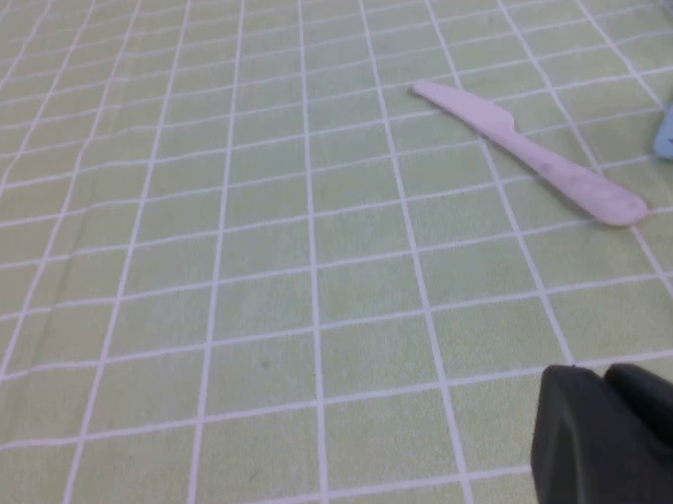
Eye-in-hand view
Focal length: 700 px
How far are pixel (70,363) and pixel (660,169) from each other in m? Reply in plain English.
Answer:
~0.295m
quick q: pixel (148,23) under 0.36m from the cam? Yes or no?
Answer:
No.
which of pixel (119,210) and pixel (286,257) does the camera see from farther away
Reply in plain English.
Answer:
Probably pixel (119,210).
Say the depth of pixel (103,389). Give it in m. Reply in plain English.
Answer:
Somewhere near 0.305m.
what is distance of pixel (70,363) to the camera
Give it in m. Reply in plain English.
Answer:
Depth: 0.321m.
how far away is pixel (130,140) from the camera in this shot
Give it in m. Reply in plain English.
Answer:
It's roughly 0.458m from the lens.
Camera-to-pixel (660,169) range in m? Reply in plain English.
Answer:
Its depth is about 0.347m.
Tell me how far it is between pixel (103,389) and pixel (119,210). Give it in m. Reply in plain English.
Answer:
That's roughly 0.133m.
